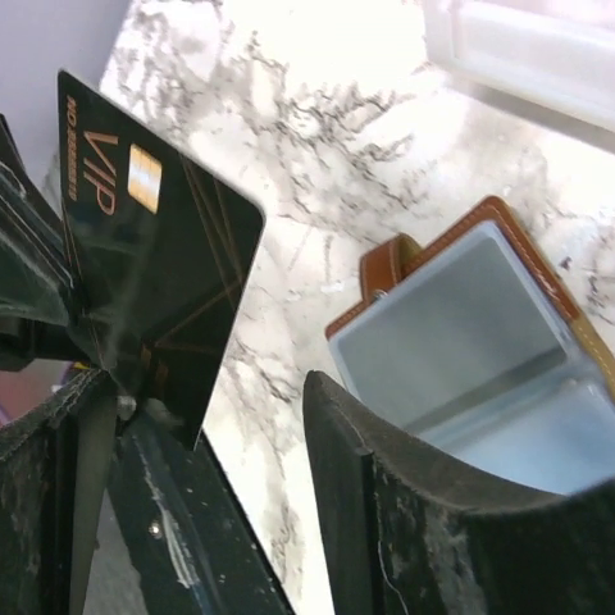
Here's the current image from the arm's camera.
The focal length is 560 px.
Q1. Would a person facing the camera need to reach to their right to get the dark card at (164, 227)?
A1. yes

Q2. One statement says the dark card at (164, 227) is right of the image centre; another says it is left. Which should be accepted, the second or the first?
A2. the second

